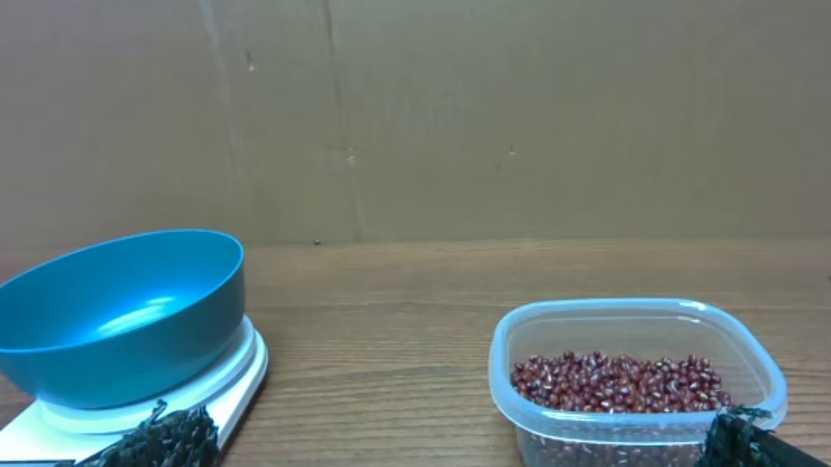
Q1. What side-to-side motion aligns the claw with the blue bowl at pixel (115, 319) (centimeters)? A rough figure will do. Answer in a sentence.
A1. The side-to-side move that centers the gripper on the blue bowl at pixel (115, 319) is 29 cm to the left.

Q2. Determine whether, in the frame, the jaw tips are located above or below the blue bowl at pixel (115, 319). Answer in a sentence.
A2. In the frame, the jaw tips are below the blue bowl at pixel (115, 319).

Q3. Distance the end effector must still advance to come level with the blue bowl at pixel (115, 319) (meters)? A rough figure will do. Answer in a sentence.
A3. In the gripper's forward direction, the gap from the tips to the blue bowl at pixel (115, 319) measures 0.28 m.

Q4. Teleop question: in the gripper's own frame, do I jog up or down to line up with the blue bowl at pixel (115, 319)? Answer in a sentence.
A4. For pointing at the blue bowl at pixel (115, 319), the required vertical shift in the gripper frame is down.

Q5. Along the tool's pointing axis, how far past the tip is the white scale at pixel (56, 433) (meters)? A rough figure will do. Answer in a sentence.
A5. The remaining forward travel before the fingers are even with the white scale at pixel (56, 433) is 0.18 m.

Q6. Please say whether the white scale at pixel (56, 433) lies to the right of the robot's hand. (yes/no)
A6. no

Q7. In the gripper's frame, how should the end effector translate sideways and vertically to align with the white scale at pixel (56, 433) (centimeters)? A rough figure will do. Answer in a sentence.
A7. The alignment correction needed for the white scale at pixel (56, 433) in gripper coordinates is 27 cm to the left and 17 cm down.

